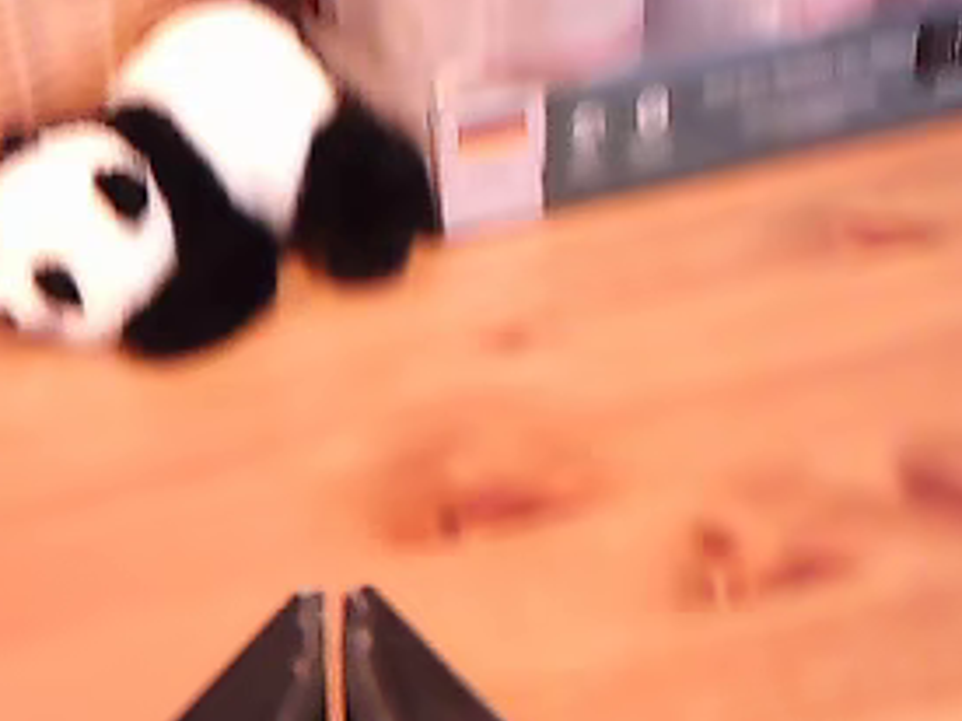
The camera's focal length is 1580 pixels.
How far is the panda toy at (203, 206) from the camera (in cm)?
56.4
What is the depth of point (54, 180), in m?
0.513
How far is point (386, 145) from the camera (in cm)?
55.5
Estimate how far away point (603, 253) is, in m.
0.561
